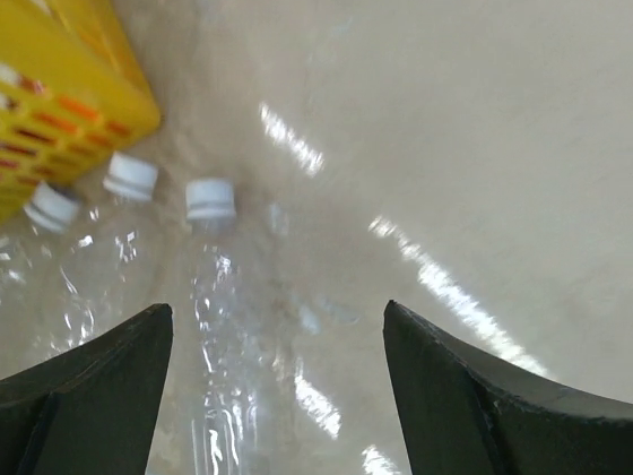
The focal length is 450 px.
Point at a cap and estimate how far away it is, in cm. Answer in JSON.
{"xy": [131, 176], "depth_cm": 27.8}
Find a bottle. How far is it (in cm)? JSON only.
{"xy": [237, 396], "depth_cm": 31.4}
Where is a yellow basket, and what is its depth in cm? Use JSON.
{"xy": [28, 88], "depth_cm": 19.8}
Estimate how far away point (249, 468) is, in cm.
31.3
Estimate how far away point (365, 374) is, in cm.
29.5
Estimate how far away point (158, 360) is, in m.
0.134
